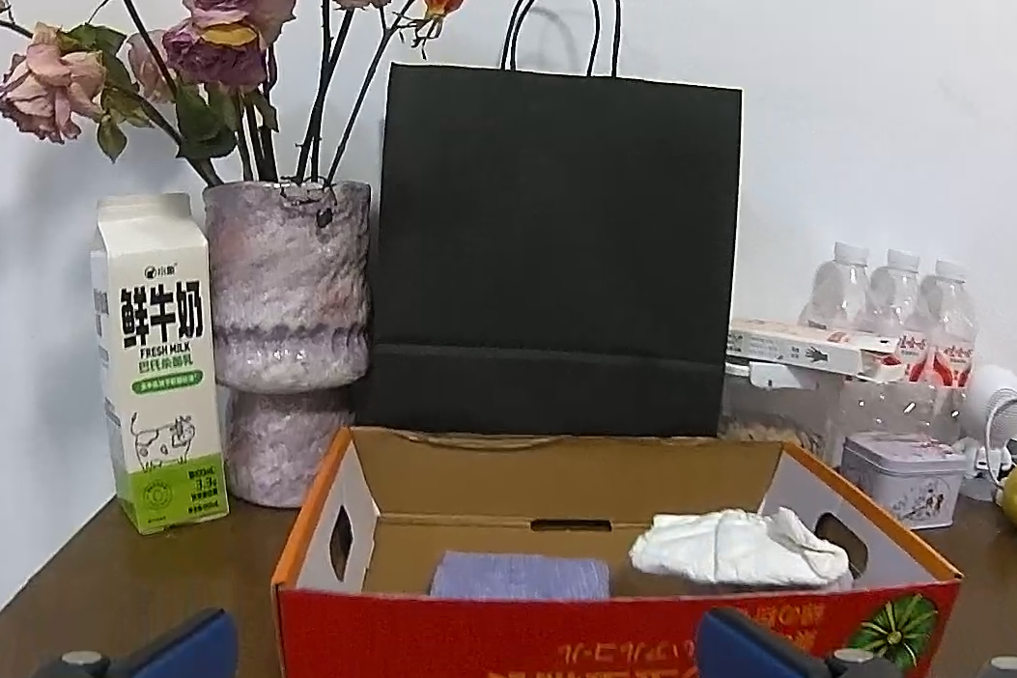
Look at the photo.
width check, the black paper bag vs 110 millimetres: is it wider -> Yes
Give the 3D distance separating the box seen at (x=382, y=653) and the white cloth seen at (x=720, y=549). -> Roughly 179 millimetres
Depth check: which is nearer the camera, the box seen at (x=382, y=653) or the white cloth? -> The box
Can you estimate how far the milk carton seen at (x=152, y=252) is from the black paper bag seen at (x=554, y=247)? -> Roughly 272 millimetres
